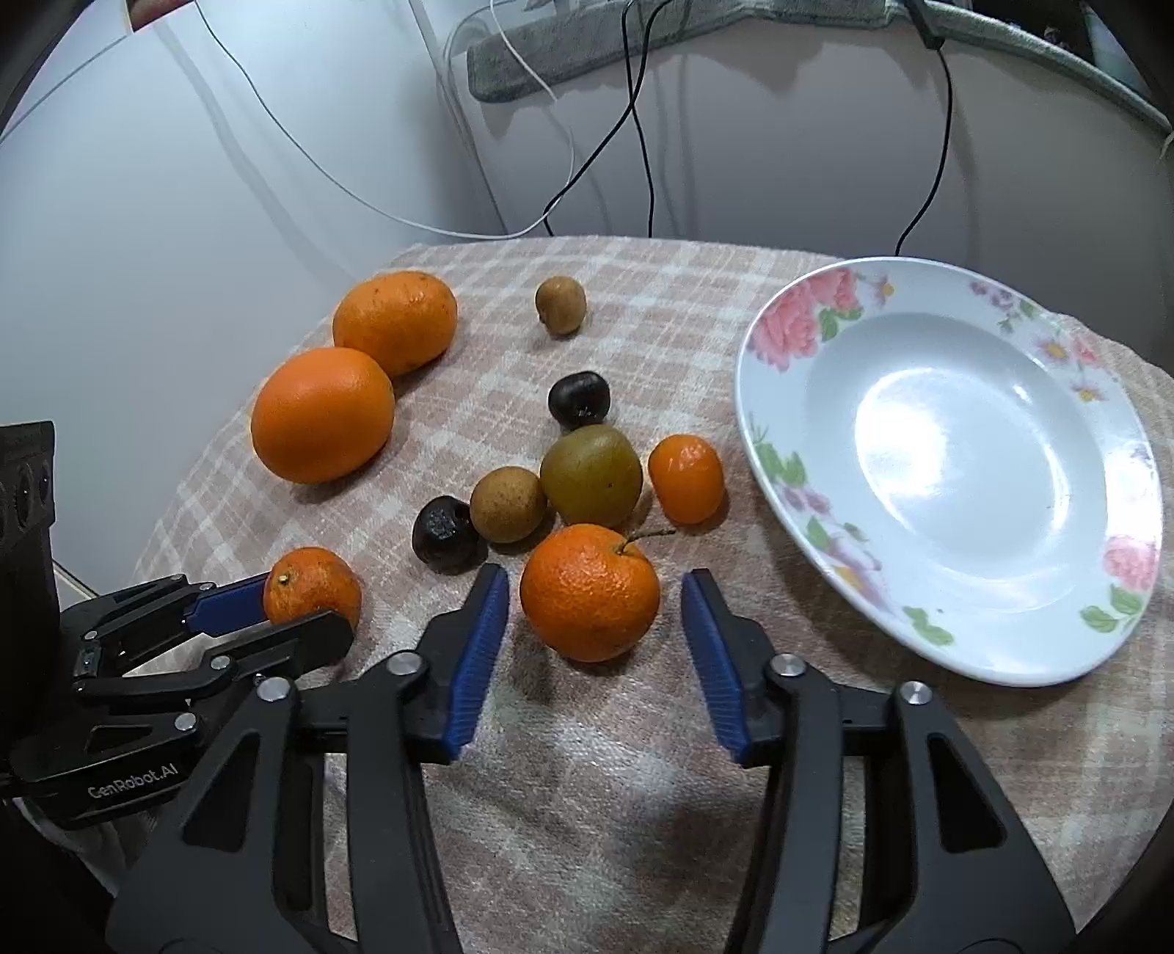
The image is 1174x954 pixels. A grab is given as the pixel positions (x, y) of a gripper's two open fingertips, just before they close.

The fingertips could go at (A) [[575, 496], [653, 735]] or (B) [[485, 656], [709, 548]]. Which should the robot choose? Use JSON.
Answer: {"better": "B", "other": "blocked"}

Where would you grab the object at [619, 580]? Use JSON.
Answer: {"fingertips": [[511, 657], [683, 553]]}

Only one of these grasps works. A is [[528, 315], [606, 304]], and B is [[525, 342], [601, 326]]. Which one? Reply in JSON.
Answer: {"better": "A", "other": "slips"}

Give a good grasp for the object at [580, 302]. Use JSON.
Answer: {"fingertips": [[528, 324], [600, 309]]}

